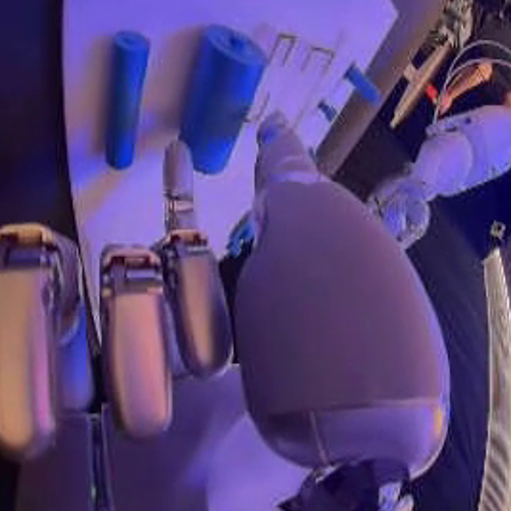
### Could you tell me whether the thick blue cylinder near (228, 66) would fit into a gap 0.05 m wide?
yes

### Where along the depth axis is the thick blue cylinder near (228, 66), counting from the camera, in m? Roughly is fine. Reply in plain English.
Around 0.10 m.

